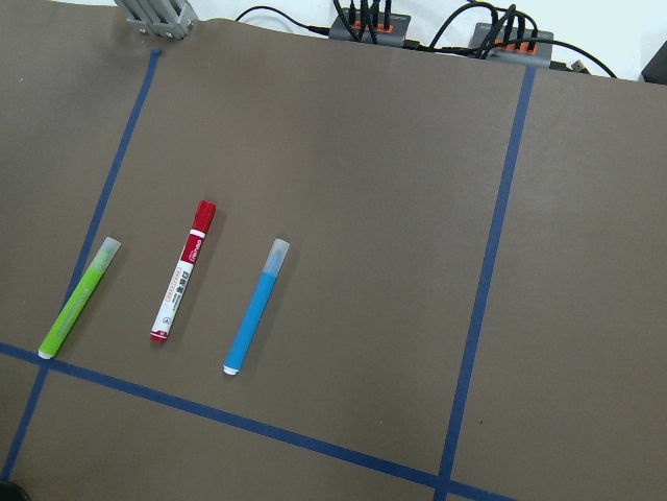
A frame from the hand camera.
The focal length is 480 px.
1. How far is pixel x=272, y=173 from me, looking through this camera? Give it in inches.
19.4
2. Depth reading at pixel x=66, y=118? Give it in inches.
21.5
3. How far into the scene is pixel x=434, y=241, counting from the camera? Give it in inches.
17.8
